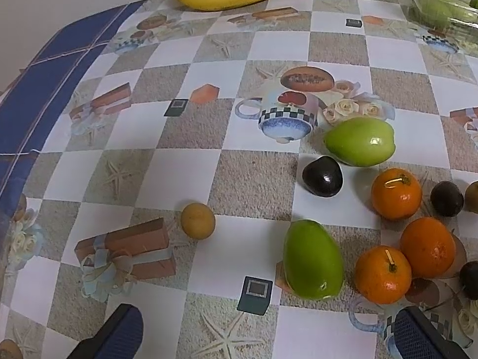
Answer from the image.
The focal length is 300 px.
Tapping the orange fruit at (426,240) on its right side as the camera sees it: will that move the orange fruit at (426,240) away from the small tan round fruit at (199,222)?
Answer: No.
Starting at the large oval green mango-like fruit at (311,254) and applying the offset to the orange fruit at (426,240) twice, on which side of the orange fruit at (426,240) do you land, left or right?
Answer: Right.
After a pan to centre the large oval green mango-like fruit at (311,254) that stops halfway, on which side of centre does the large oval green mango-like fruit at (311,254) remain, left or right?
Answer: Right.
